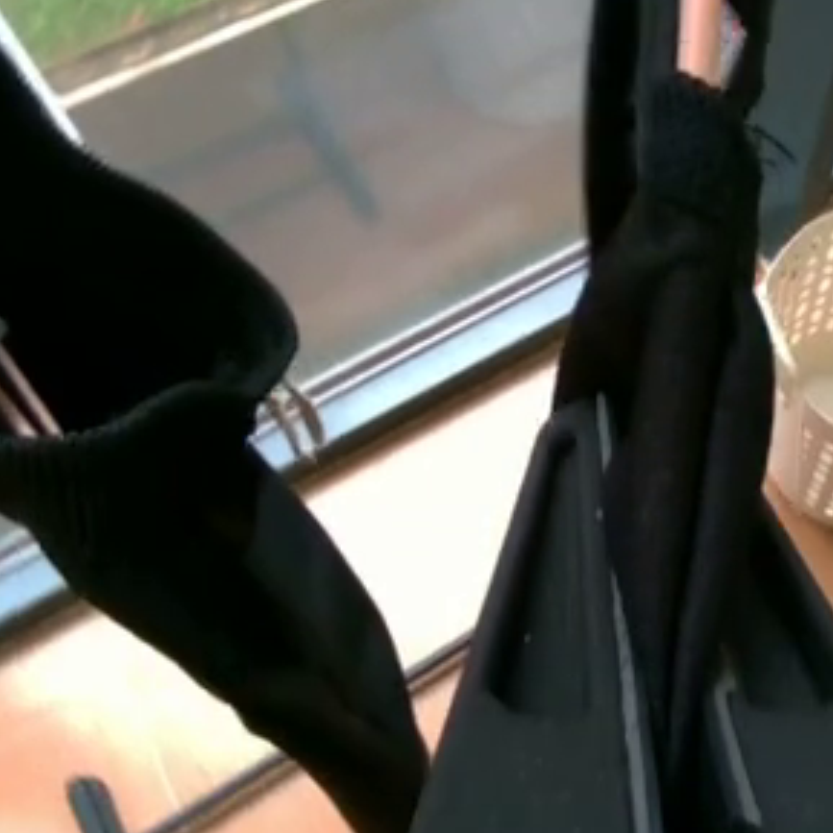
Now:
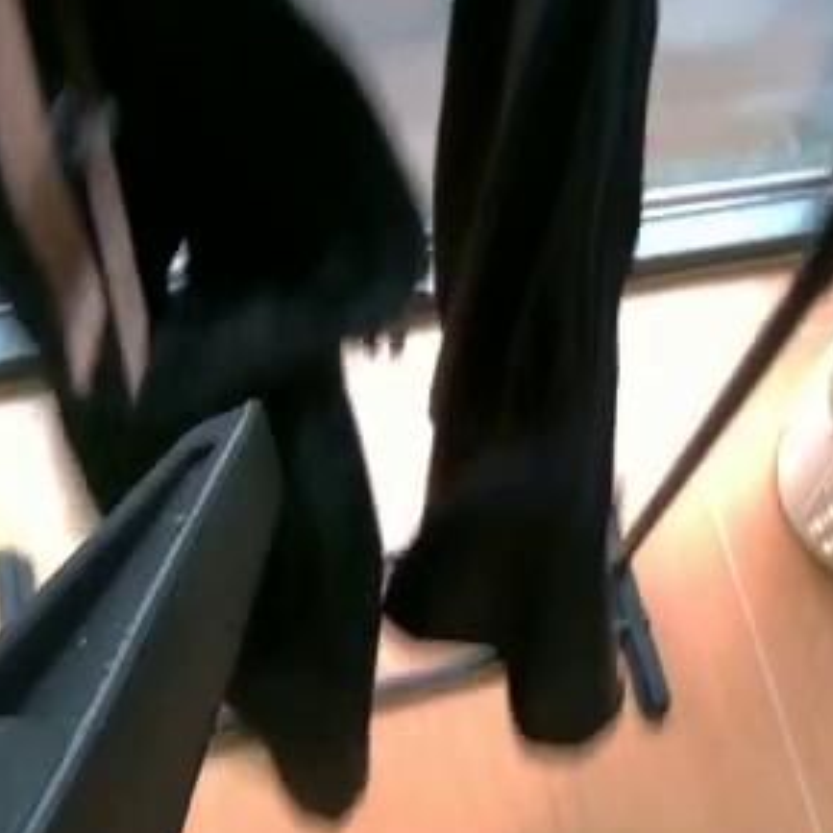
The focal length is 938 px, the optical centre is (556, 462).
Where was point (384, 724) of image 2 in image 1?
hidden
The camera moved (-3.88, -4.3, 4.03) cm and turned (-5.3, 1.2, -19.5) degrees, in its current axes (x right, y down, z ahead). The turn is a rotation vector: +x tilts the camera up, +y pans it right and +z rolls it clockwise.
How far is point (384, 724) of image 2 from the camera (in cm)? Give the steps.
In image 1: hidden, so can't triangulate
Estimated depth ~ 109.5 cm
